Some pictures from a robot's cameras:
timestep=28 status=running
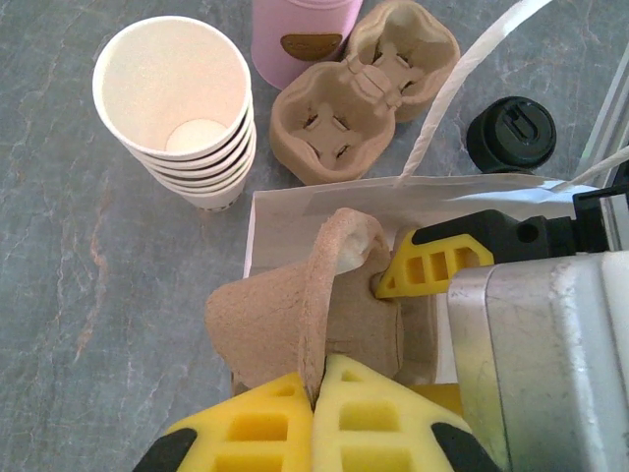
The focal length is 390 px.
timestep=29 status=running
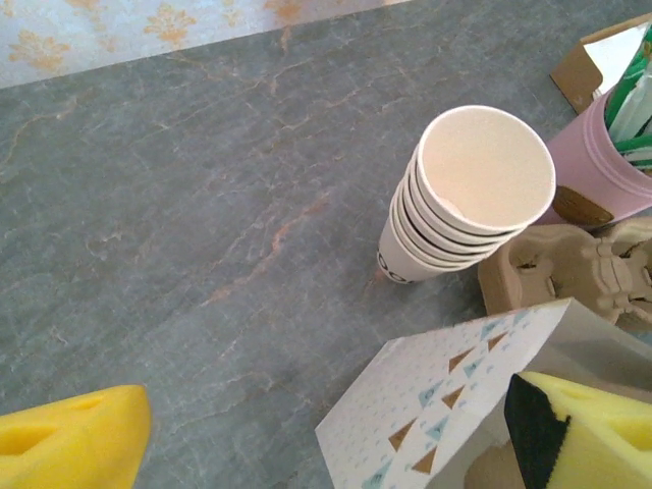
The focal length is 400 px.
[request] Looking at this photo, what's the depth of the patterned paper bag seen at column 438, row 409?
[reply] I'd say 165 mm.
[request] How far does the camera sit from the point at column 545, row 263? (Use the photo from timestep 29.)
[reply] Estimated at 400 mm.
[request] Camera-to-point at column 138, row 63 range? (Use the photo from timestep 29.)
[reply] It's roughly 483 mm from the lens.
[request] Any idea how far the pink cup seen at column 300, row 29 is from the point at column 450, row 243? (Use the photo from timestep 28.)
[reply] Around 275 mm.
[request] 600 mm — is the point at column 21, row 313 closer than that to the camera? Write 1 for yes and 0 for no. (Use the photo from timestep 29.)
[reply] 1
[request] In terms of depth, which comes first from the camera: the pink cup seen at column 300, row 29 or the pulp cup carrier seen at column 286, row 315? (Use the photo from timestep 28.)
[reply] Closer: the pulp cup carrier
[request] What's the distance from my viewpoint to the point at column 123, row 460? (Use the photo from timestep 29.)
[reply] That's 83 mm.
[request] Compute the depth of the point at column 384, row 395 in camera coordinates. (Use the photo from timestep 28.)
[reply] Around 73 mm.
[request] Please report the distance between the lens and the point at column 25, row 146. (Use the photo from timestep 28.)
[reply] About 394 mm.
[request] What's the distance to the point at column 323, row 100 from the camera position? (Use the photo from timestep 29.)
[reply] Somewhere near 489 mm.
